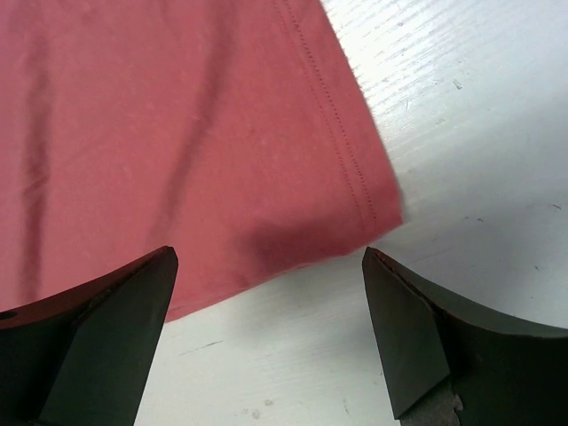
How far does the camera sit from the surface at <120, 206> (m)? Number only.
0.217
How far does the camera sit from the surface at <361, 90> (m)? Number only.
0.157
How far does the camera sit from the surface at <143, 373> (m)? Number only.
0.116
